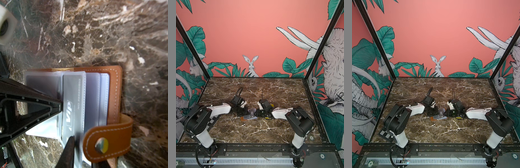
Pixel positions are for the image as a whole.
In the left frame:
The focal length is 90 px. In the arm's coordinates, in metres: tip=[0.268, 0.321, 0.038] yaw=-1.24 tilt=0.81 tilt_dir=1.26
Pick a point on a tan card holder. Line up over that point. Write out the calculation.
Tan card holder: pixel (113, 89)
Spot straight below the gripper: (93, 132)
Offset right in the picture ≈ 0.028 m
Offset up in the picture ≈ 0.047 m
Picture right, in the arm's axes = (cos(yaw), sin(yaw)) = (cos(-1.24), sin(-1.24)) = (0.325, -0.946)
Picture up, in the arm's axes = (-sin(yaw), cos(yaw)) = (0.946, 0.325)
Move = offset right * picture right + offset up * picture up = 0.028 * (0.325, -0.946) + 0.047 * (0.946, 0.325) = (0.054, -0.011) m
Target = tip + move = (0.268, 0.321) + (0.054, -0.011) = (0.322, 0.310) m
Length of the move = sqrt(0.054^2 + (-0.011)^2) = 0.055 m
Lined up to begin with (within 0.02 m)? 0.055 >= 0.02, so no
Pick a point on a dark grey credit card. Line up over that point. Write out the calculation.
Dark grey credit card: pixel (72, 93)
Spot straight below the gripper: (93, 132)
Offset right in the picture ≈ -0.017 m
Offset up in the picture ≈ 0.043 m
Picture right, in the arm's axes = (cos(yaw), sin(yaw)) = (cos(-1.24), sin(-1.24)) = (0.325, -0.946)
Picture up, in the arm's axes = (-sin(yaw), cos(yaw)) = (0.946, 0.325)
Move = offset right * picture right + offset up * picture up = -0.017 * (0.325, -0.946) + 0.043 * (0.946, 0.325) = (0.035, 0.030) m
Target = tip + move = (0.268, 0.321) + (0.035, 0.030) = (0.303, 0.351) m
Length of the move = sqrt(0.035^2 + 0.030^2) = 0.046 m
Lined up to begin with (within 0.02 m)? 0.046 >= 0.02, so no
